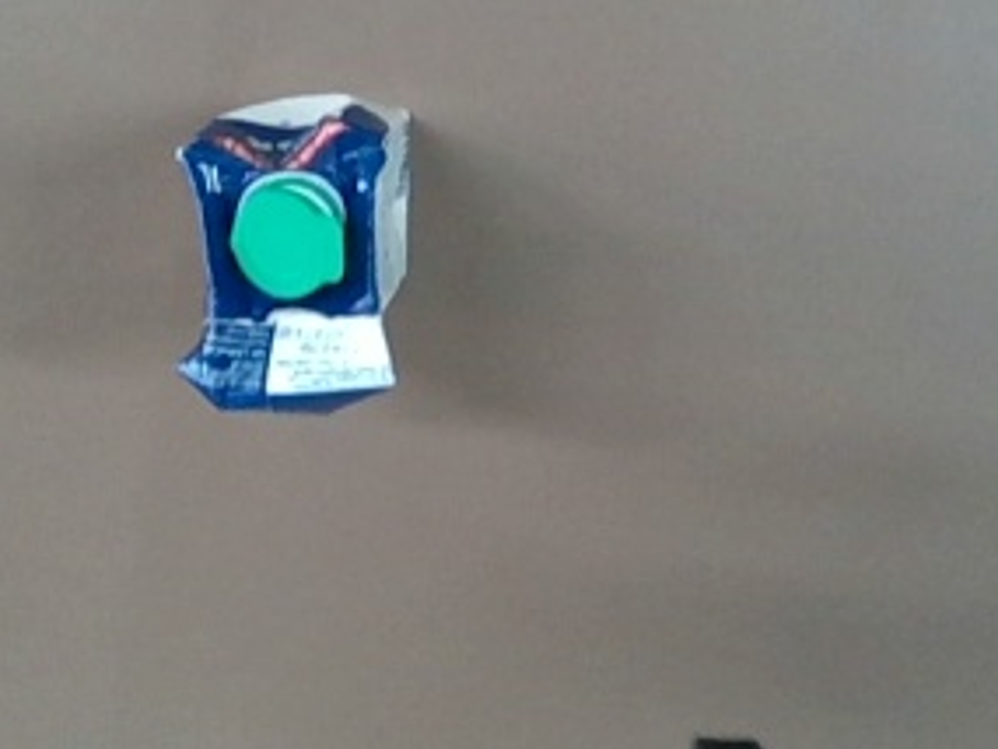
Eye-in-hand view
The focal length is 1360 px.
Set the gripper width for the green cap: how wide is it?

About 32 millimeters

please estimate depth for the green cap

About 372 millimeters

